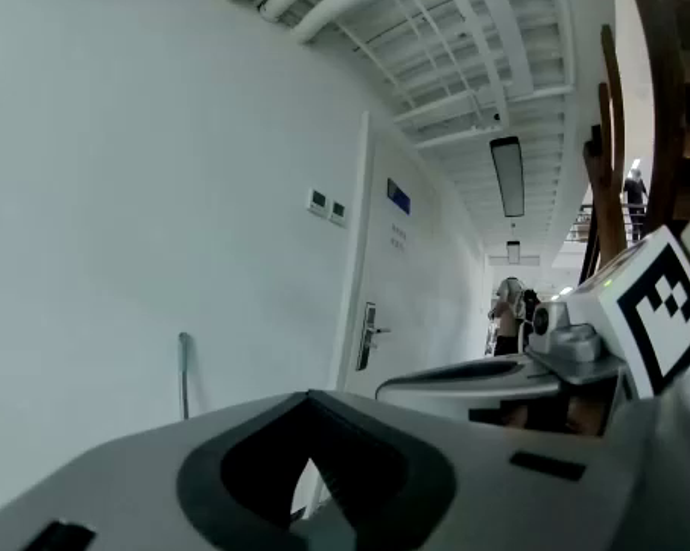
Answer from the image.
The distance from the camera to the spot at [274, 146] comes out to 685 millimeters.
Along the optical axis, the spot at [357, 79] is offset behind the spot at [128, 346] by 692 millimeters.
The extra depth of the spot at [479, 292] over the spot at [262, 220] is 2946 millimeters.
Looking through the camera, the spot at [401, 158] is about 1386 millimeters away.
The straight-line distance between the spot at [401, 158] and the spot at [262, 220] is 1120 millimeters.
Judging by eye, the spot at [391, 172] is 1268 millimeters from the camera.
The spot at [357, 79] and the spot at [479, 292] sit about 3583 millimeters from each other.
